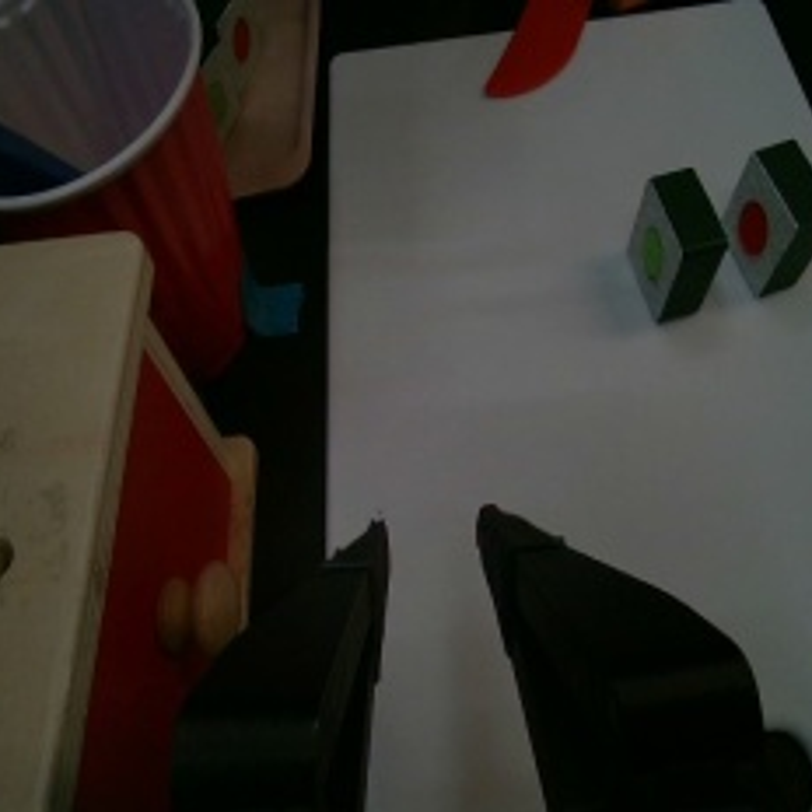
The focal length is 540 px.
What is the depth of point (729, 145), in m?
0.283
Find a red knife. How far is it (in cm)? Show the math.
Position in the image: (537, 47)
Opposite edges: (514, 36), (564, 62)
Size in the image = √((564 − 514)² + (62 − 36)²) = 56 px
Actual size ≈ 3.3 cm
Depth = focal length × actual size / size in the image = 540 × 3.3 / 56 = 31.8 cm
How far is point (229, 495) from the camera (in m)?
0.224
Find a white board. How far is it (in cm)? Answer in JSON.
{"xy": [502, 334], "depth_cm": 25.1}
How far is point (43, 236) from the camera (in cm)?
16.5
